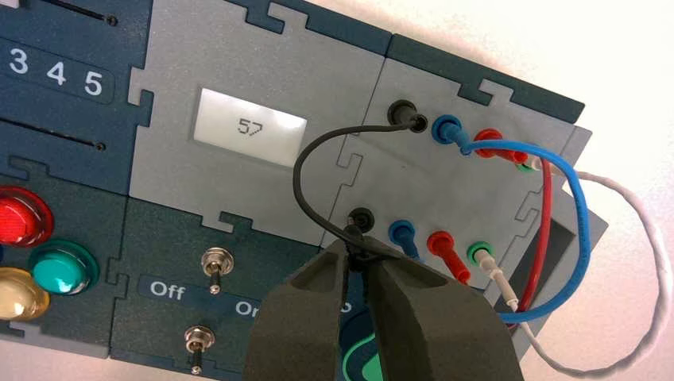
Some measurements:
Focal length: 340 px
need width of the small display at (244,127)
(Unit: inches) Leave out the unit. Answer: 0.9
